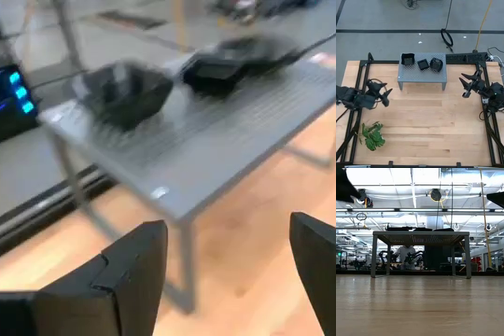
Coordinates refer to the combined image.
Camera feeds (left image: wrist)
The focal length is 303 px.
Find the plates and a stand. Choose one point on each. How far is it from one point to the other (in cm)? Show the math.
Plates: at (123, 91), depth ≈ 29.4 cm
Stand: at (233, 121), depth ≈ 28.8 cm
Gap in the image plane ≈ 11.1 cm
Depth gap = 29.4 - 28.8 = 0.6 cm
Straight-line distance = √(gap in the image plane² + depth gap²) = √(11.1² + 0.6²) = 11.1 cm
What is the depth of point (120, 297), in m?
0.06
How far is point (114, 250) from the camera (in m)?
0.08
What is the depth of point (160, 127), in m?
0.29
